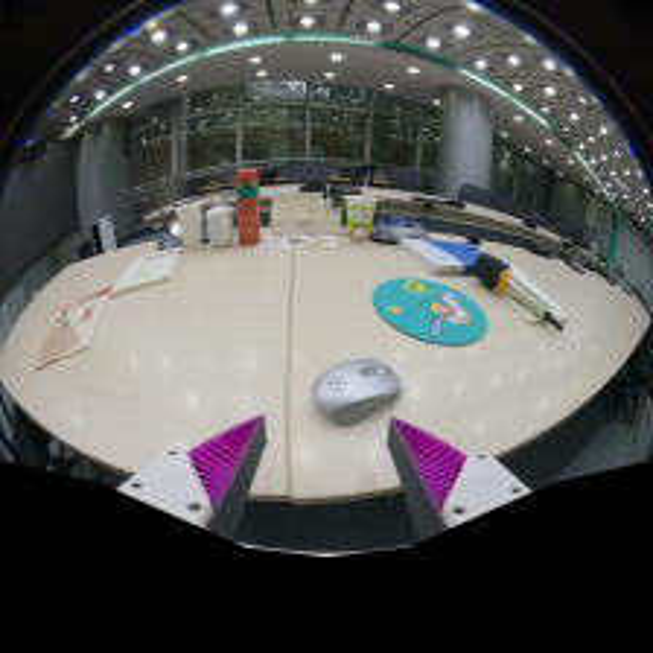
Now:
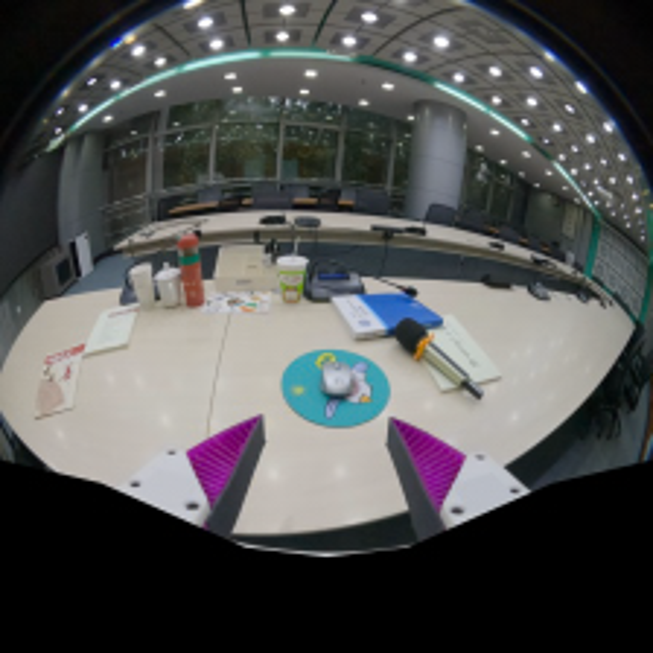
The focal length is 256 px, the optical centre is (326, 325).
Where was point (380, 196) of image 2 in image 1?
[411, 177]
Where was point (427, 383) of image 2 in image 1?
[513, 314]
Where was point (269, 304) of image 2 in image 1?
[335, 243]
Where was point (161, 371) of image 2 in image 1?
[217, 297]
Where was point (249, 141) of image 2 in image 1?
[273, 127]
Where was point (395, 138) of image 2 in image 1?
[421, 123]
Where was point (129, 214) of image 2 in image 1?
[154, 196]
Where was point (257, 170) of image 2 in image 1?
[284, 153]
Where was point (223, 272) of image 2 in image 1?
[279, 215]
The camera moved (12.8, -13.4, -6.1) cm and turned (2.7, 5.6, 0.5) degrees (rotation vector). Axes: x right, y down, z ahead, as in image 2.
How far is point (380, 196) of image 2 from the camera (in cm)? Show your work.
In image 1: (411, 177)
Lens distortion: too large to triangulate
Depth ≈ 340.9 cm
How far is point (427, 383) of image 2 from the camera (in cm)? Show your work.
In image 1: (513, 314)
Lens distortion: too large to triangulate
Depth ≈ 53.2 cm
